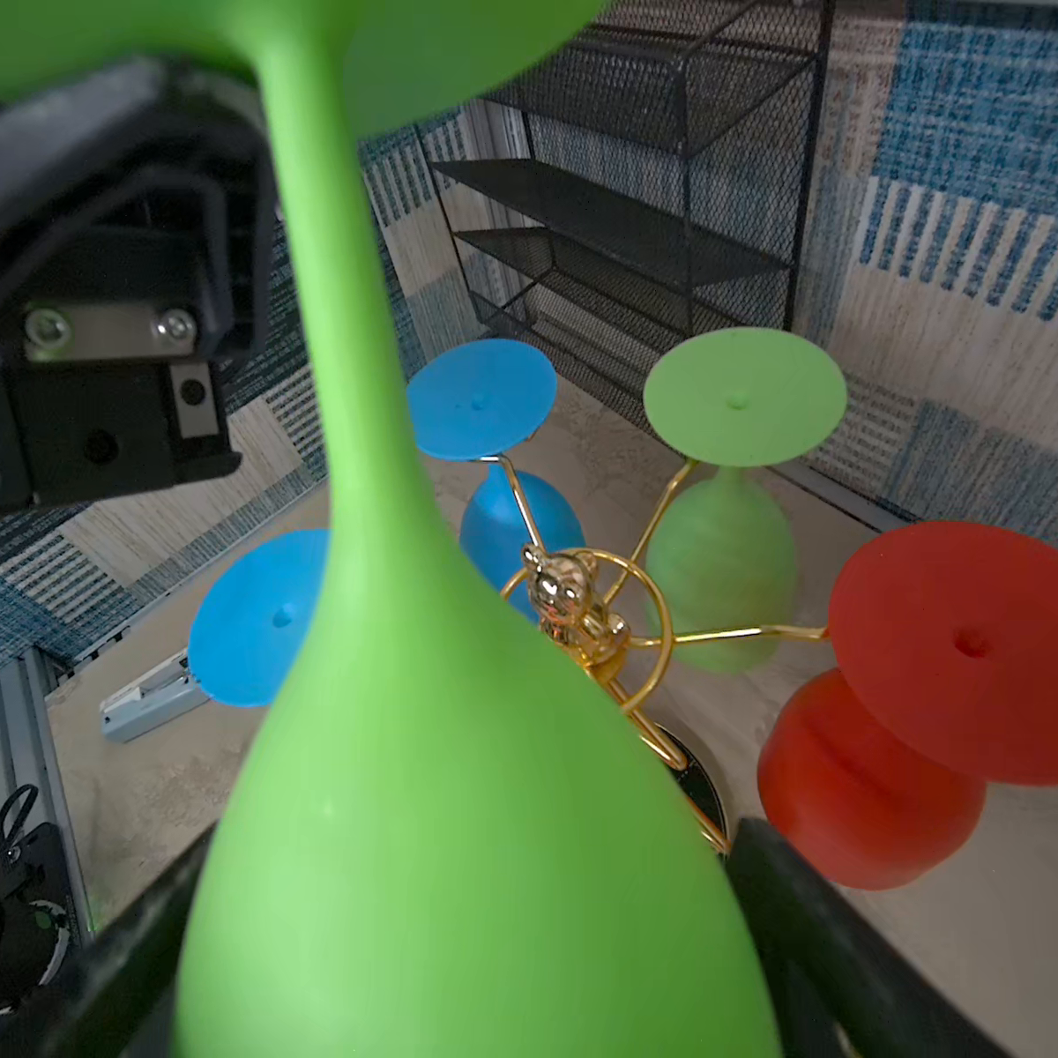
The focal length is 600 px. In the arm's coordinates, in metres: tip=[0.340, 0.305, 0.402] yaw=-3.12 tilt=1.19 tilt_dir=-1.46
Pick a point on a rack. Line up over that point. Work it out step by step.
Rack: pixel (575, 606)
Going straight down, the gripper lands at: (614, 1022)
Offset right in the image ≈ 0.018 m, ignoring height (the point only appears left of the landing spot because of the viewpoint)
Offset up in the image ≈ 0.081 m
Image right, in the arm's axes = (cos(yaw), sin(yaw)) = (cos(-3.12), sin(-3.12)) = (-1.000, -0.022)
Image up, in the arm's axes = (-sin(yaw), cos(yaw)) = (0.022, -1.000)
Move = offset right × image right + offset up × image up = 0.018 × (-1.000, -0.022) + 0.081 × (0.022, -1.000) = (-0.016, -0.081) m
Target = tip + move = (0.340, 0.305) + (-0.016, -0.081) = (0.324, 0.224) m
Length of the move = √((-0.016)² + (-0.081)²) = 0.083 m
Lined up to begin with (within 0.02 m)? 0.083 ≥ 0.02, so no
